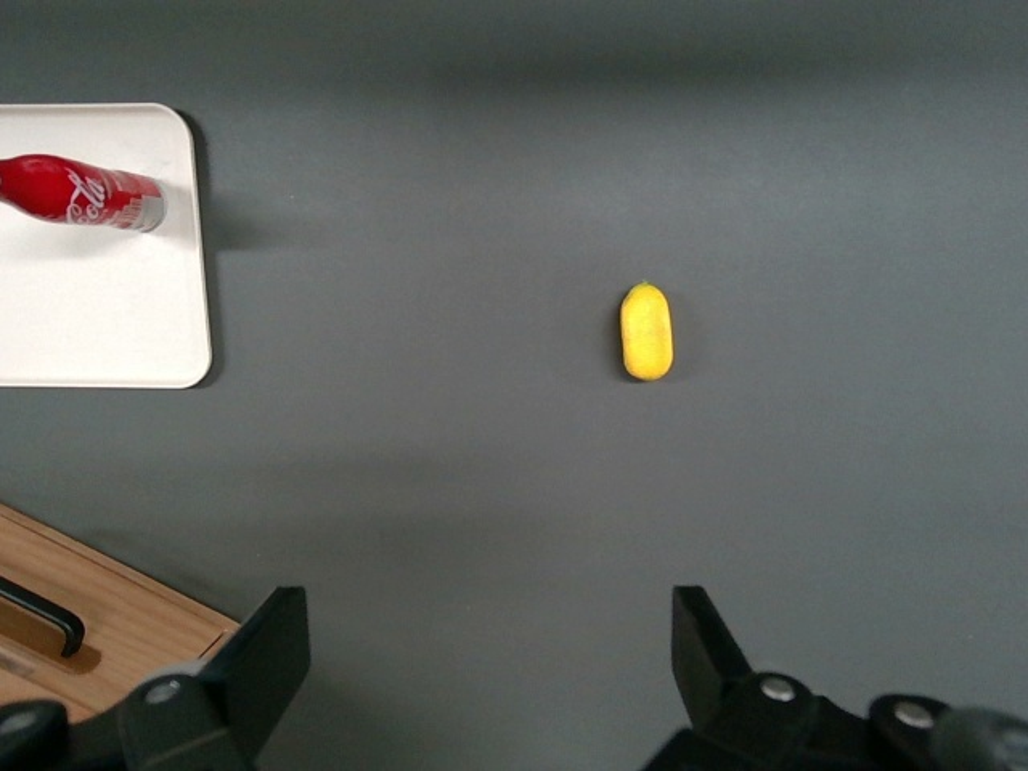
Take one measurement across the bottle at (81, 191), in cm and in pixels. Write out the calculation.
Real size ≈ 5.0 cm
Opposite edges: (74, 223), (87, 164)
Apparent size = √((87 - 74)² + (223 - 164)²) = 60 px
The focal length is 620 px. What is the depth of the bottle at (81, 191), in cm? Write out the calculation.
Distance from the camera = focal length × real size / apparent size = 620 × 5.0 / 60 = 51.7 cm
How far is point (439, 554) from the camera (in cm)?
64.3
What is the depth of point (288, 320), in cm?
60.4
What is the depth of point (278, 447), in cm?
62.9
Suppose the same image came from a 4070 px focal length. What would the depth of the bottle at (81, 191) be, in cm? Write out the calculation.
Distance from the camera = focal length × real size / apparent size = 4070 × 5.0 / 60 = 339.2 cm
